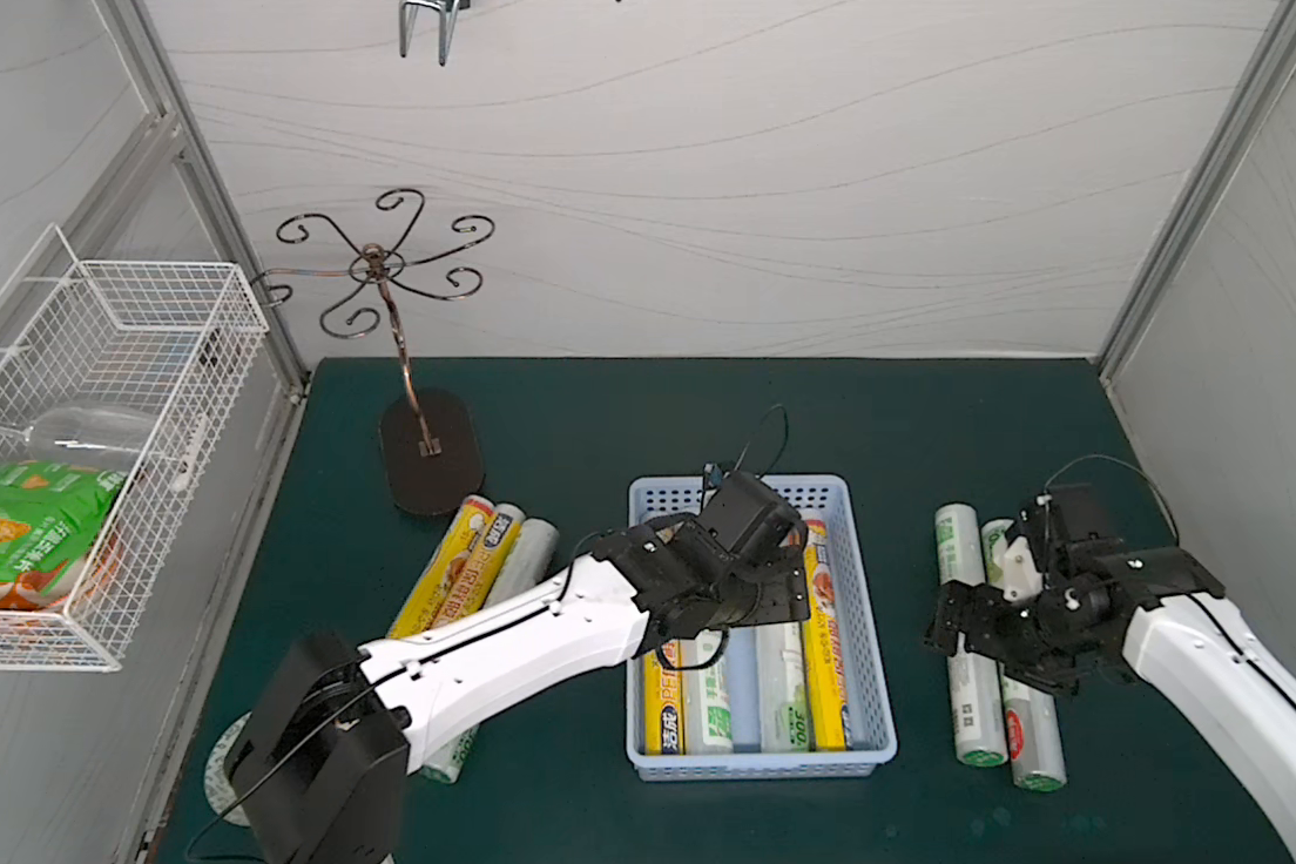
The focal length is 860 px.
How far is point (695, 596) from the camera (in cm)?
59.5
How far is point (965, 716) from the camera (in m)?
0.87
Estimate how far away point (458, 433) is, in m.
1.12
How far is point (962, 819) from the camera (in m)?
0.84
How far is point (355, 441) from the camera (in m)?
1.13
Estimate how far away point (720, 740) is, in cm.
84.6
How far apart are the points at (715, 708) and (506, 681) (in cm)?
41.6
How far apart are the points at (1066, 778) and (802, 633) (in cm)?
28.9
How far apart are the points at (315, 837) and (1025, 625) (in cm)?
55.4
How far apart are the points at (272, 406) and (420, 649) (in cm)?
86.3
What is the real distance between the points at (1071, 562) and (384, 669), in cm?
50.1
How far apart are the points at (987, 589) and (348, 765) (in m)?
0.56
